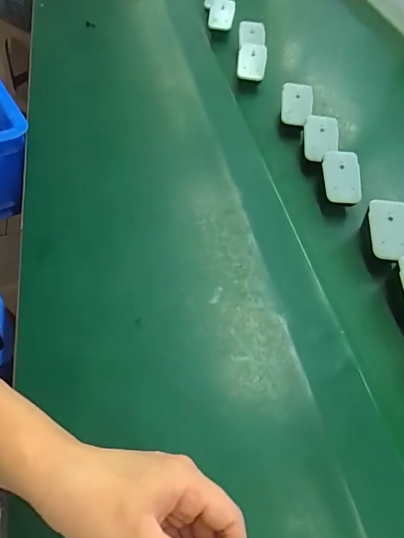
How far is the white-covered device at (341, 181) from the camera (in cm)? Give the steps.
Opposite edges: (339, 151), (345, 205)
Physical span ~ 6.4 cm
Span in pixels = sqrt((345 - 339)**2 + (205 - 151)**2) = 54 px
Focal length ~ 390 px
Distance from the camera = focal length * physical span / span in pixels = 390 * 6.4 / 54 = 46.2 cm
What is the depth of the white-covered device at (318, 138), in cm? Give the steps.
Opposite edges: (319, 115), (319, 162)
Physical span ~ 5.9 cm
Span in pixels = 162 - 115 = 47 px
Distance from the camera = focal length * physical span / span in pixels = 390 * 5.9 / 47 = 49.0 cm
